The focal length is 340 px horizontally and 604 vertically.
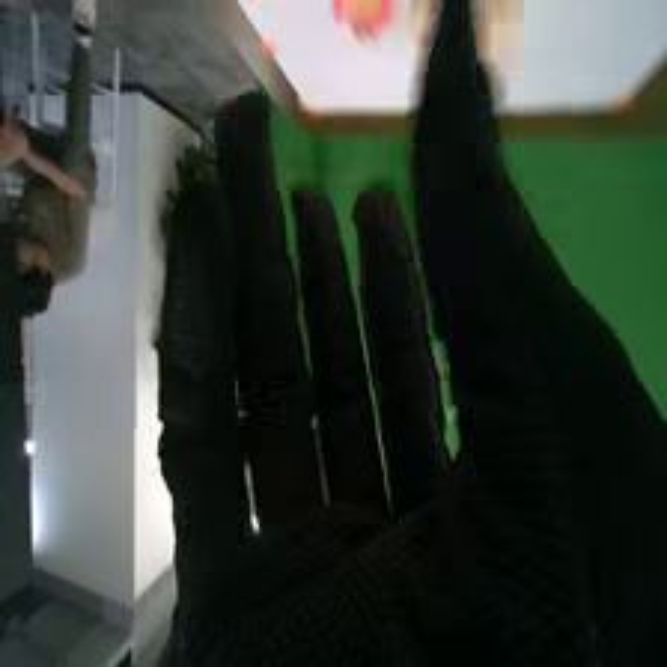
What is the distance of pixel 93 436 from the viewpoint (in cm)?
260.5

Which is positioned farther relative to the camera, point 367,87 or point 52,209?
point 52,209

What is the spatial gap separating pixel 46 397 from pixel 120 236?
1.00 meters

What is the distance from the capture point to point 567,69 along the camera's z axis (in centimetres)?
27.2

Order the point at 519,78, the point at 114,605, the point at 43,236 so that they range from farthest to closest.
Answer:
the point at 114,605 > the point at 43,236 > the point at 519,78

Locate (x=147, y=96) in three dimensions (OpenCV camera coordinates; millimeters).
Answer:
(-1456, -1015, 2567)

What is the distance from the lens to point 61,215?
77.25 inches

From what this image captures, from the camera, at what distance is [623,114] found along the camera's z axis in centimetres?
32.9

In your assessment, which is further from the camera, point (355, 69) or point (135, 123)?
point (135, 123)

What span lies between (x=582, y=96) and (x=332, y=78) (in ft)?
0.76

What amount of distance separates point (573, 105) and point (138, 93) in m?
2.85

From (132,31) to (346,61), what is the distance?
7.401ft

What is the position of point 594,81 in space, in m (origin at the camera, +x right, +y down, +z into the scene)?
(0.219, -0.119, 0.284)

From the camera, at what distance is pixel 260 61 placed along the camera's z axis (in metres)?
0.30

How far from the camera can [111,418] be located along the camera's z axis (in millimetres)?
2578

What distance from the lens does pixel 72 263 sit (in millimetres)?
2047

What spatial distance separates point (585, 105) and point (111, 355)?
2985 mm

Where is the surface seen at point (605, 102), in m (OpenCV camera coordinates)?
(0.251, -0.120, 0.311)

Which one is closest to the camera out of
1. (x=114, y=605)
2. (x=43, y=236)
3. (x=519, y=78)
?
(x=519, y=78)

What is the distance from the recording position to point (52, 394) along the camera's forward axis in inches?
104.49

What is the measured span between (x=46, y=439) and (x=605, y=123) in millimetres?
3565

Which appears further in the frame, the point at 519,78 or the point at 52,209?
the point at 52,209

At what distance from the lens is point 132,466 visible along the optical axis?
257.7 cm
